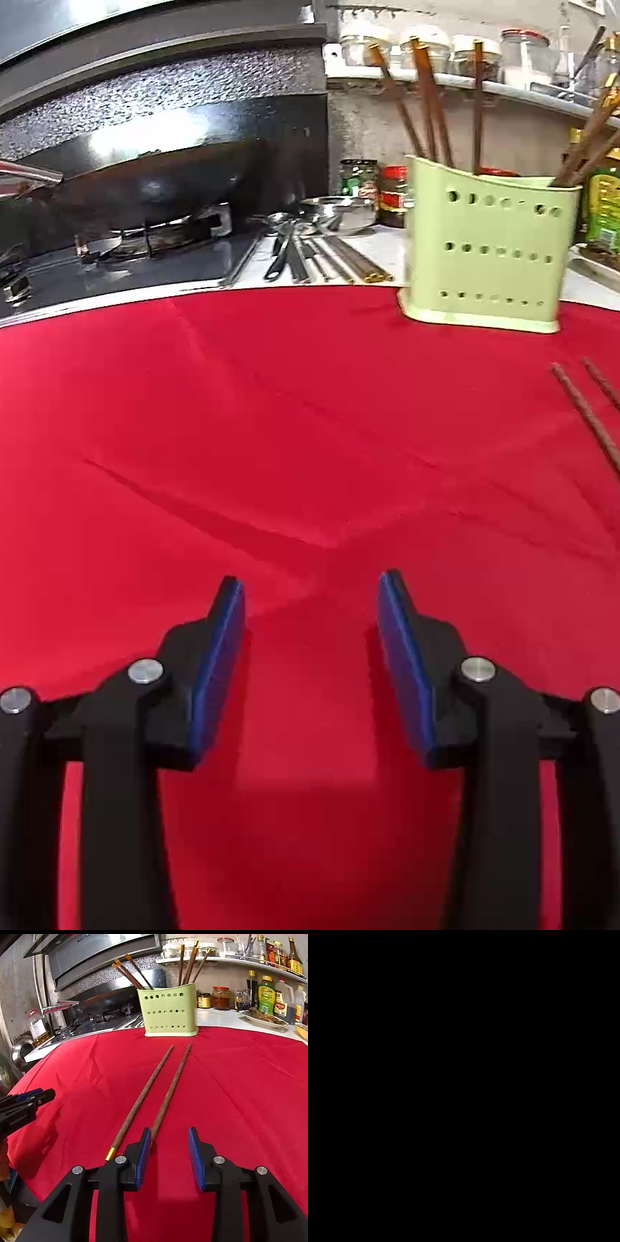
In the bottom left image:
Is it more than 900mm from the camera to the pale counter located at (x=217, y=1017)?

No

how far between the pale counter located at (x=217, y=1017) and point (x=64, y=996)

Looks like 1193mm.

Is point (x=120, y=1169) nearer the camera than point (x=239, y=1026), or is it the reverse?

Closer: point (x=120, y=1169)

Measure how far point (x=239, y=1026) and point (x=178, y=1029) are from each other.

Best guess: 234mm.

So how far away from us is point (x=70, y=1069) in this picture?

323mm or so.

Is it point (x=178, y=1029) or point (x=289, y=1124) that's farther from the camera?

point (x=178, y=1029)

